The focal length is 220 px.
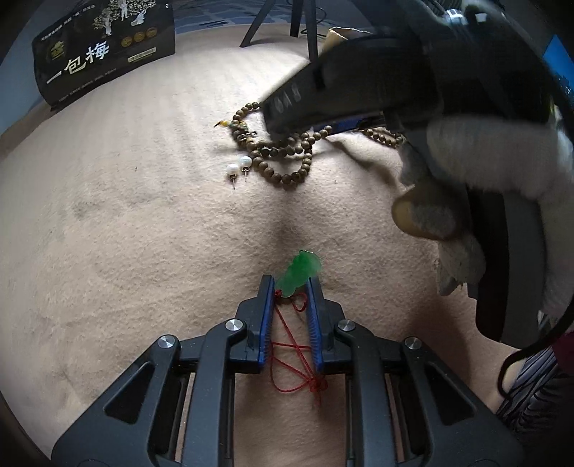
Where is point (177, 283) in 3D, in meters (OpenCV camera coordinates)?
(-0.063, 0.033, 0.113)

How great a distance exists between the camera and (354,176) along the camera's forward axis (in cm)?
16.5

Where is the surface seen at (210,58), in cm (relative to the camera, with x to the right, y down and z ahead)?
(-10.9, -23.6, 22.9)

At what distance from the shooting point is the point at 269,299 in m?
0.096

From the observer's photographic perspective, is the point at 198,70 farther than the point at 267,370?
Yes

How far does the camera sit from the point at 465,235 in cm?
7.2

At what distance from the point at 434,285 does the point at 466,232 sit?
0.088 meters

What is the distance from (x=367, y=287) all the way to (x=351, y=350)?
7.2cm

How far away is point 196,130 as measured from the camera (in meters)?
0.162

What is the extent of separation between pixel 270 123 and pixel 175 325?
0.119m

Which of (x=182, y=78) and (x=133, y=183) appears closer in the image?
(x=133, y=183)

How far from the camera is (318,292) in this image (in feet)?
0.333

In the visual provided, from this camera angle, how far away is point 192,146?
0.155 metres

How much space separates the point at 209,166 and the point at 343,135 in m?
0.119

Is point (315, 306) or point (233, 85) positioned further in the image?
point (233, 85)

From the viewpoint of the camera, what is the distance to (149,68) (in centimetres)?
20.9

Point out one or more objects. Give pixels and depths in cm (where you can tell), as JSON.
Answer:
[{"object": "green jade pendant", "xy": [300, 274], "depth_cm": 12.4}, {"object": "black printed bag", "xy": [104, 53]}]

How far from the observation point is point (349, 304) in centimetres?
12.4
